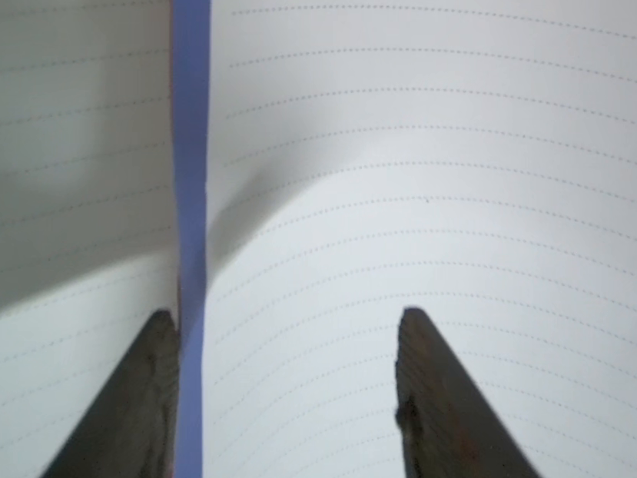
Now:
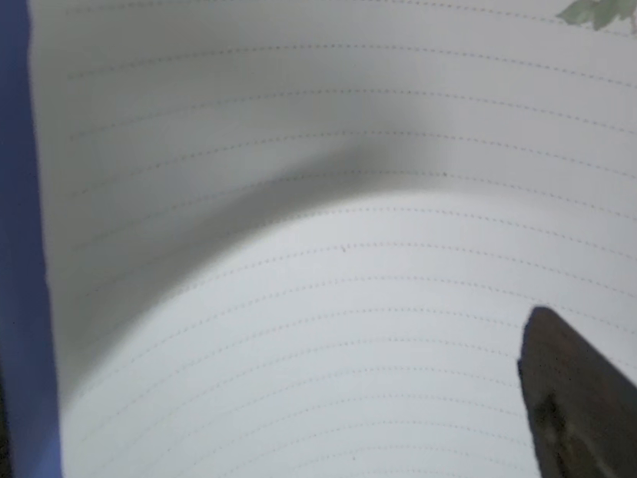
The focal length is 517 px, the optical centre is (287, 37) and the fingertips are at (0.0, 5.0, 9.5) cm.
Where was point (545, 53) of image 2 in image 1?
[622, 22]
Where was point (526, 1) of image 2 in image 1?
out of view
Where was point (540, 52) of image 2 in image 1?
[618, 21]
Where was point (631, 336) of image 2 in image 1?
out of view
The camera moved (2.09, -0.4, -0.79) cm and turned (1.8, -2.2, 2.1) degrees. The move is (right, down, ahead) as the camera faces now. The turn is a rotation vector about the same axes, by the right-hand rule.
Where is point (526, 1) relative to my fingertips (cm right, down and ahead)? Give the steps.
Match in image 1: out of view, so can't triangulate
Depth: about 10.8 cm
Right of the camera = (x - centre x) * depth / focal length = (526 - 287) * 10.8 / 517 = 5.0 cm
Down from the camera = (y - centre y) * depth / focal length = (1 - 37) * 10.8 / 517 = -0.8 cm
Offset = (right, down, depth) - fingertips = (5.0, -0.8, 10.8) - (0.0, 5.0, 9.5) = (5.0, -5.8, 1.3) cm
Between the fingers? no
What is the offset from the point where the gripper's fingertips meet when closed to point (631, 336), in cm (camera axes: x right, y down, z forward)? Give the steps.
Match in image 1: out of view, so can't triangulate
Depth: about 13.2 cm
Right of the camera: about 8.8 cm
Down from the camera: about 7.2 cm
Offset = (right, down, depth) - fingertips = (8.8, 7.2, 13.2) - (0.0, 5.0, 9.5) = (8.8, 2.2, 3.7) cm
Between the fingers? no
